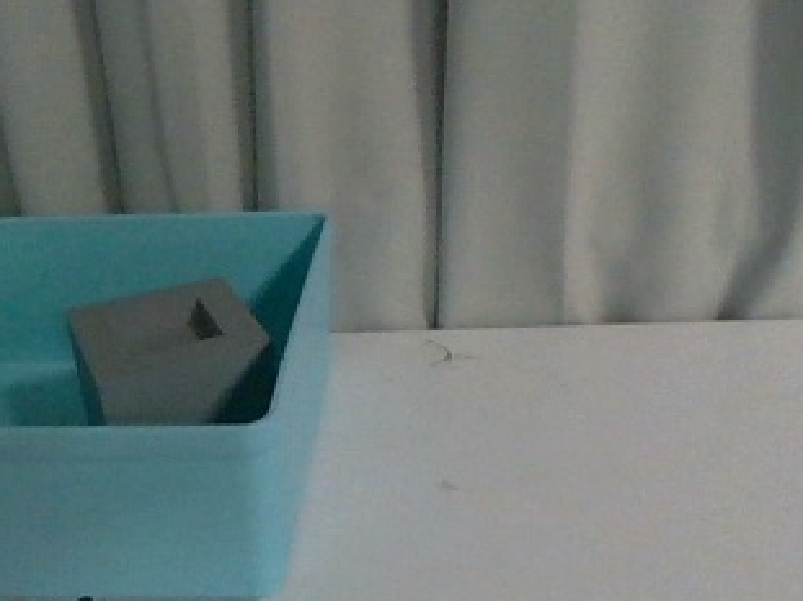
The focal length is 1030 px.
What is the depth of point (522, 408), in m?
0.620
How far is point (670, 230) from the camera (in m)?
0.677
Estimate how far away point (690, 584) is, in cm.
48.7
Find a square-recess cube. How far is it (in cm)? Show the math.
Pixel: (163, 357)
Endpoints: (80, 378), (267, 338)
Size in pixels = sqrt((267 - 80)^2 + (378 - 338)^2) = 191 px
True size: about 9.4 cm
Depth = focal length * true size / size in pixels = 1030 * 9.4 / 191 = 50.7 cm
